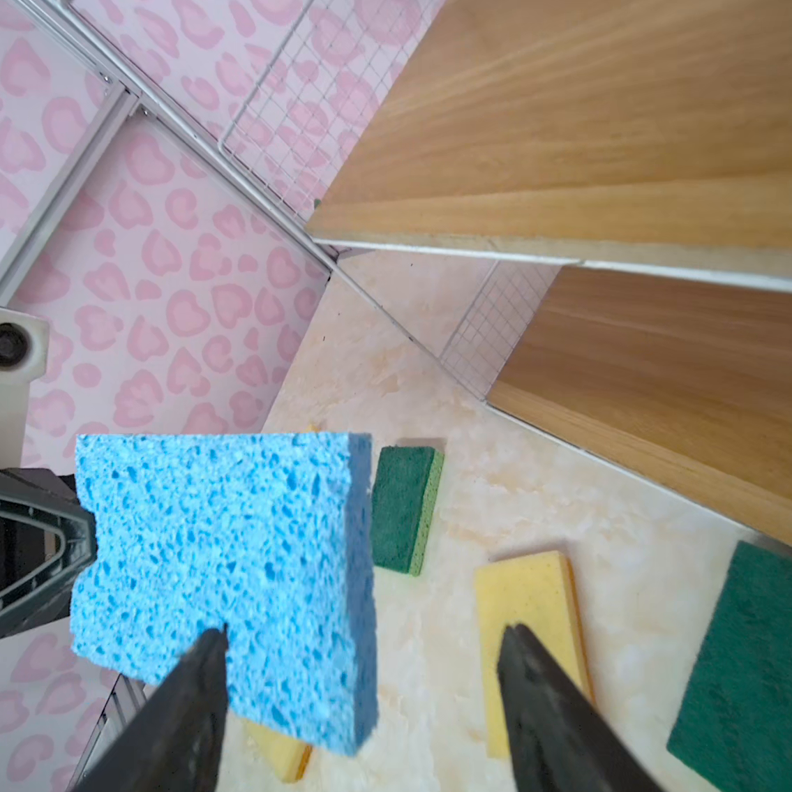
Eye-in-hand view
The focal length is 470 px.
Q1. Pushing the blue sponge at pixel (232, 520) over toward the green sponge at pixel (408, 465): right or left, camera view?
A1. right

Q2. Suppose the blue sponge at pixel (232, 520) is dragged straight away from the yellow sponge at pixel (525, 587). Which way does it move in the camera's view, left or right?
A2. left

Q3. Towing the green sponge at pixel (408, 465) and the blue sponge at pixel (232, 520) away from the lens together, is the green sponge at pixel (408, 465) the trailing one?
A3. no

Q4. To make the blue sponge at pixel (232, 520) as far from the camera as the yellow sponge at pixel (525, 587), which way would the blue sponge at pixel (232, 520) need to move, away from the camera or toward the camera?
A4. away from the camera

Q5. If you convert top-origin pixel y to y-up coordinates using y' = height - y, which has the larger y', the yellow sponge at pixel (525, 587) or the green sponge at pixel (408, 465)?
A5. the green sponge

